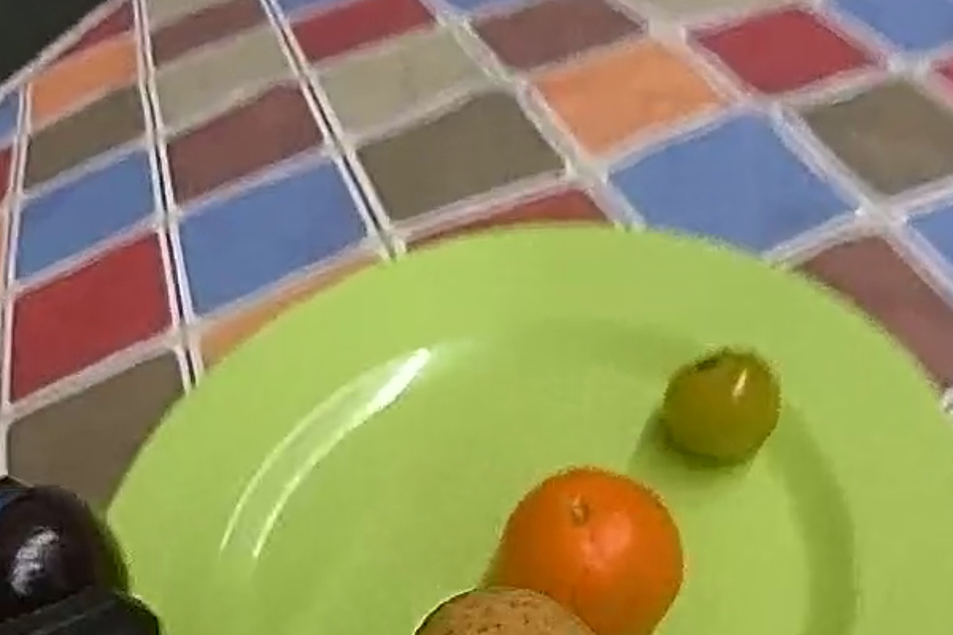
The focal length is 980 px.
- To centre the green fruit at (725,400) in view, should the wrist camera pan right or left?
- right
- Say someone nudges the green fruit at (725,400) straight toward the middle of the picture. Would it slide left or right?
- left
